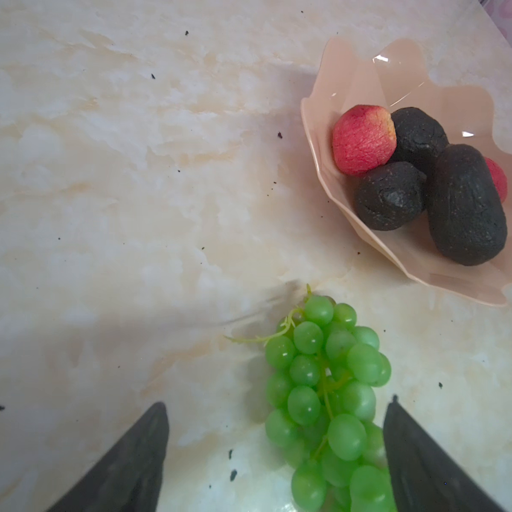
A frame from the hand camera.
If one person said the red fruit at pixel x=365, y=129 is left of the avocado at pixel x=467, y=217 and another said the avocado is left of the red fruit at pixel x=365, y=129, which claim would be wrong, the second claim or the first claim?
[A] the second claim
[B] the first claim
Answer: [A]
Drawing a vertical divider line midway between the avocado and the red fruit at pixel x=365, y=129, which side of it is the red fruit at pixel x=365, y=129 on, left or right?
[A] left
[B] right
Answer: [A]
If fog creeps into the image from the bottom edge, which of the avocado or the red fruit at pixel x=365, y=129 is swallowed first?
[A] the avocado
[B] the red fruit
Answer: [A]
